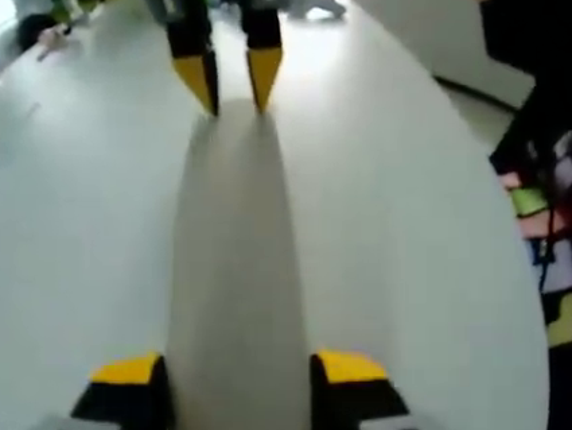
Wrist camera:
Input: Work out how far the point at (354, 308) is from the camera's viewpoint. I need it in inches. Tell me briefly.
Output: Somewhere near 5.3 in.
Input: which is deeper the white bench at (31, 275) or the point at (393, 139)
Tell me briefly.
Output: the point at (393, 139)
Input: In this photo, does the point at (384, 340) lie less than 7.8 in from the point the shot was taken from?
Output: Yes
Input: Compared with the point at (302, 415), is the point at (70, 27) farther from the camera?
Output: Yes
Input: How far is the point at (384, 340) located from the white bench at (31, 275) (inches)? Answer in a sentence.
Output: The distance is about 8.6 in.
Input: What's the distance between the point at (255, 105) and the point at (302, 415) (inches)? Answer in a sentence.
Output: It's about 6.9 in.
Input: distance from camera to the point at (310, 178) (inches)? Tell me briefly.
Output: 7.3 in, roughly.
